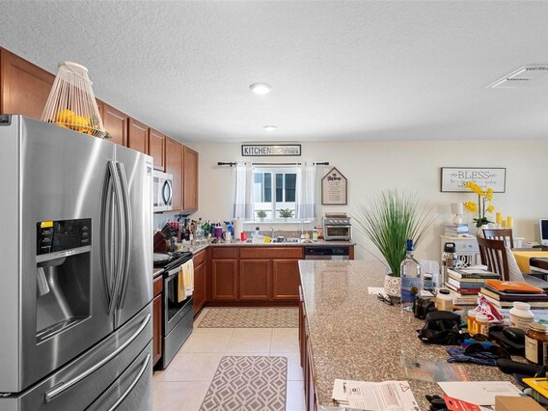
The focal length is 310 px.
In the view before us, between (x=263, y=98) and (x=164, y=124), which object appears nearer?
(x=263, y=98)

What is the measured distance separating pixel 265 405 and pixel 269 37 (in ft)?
7.73

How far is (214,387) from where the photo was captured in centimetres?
238

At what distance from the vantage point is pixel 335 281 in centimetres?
203

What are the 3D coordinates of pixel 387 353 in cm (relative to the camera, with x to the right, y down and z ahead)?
(40, 51, 106)

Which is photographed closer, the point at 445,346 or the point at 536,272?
the point at 445,346

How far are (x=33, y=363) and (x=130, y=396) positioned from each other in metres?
0.75

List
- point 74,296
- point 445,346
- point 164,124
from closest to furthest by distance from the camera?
point 445,346 < point 74,296 < point 164,124

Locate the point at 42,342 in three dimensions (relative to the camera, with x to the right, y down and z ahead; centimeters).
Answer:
(-84, 50, 116)

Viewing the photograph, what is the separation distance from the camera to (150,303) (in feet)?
6.54

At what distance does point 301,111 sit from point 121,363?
2546 mm

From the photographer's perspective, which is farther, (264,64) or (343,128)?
(343,128)

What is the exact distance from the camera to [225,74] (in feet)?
7.30

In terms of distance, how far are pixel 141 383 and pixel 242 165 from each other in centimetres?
332

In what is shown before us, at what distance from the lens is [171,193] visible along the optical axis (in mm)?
3442

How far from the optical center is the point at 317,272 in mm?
2258

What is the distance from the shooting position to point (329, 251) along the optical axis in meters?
4.05

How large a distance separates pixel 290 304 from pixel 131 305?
8.87ft

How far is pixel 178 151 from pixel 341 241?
242 centimetres

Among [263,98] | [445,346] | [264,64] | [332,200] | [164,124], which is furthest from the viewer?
[332,200]

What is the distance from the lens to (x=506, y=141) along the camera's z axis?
4.49 metres

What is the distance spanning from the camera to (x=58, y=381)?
123cm

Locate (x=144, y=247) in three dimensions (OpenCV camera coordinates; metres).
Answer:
(-0.76, 0.25, 1.85)
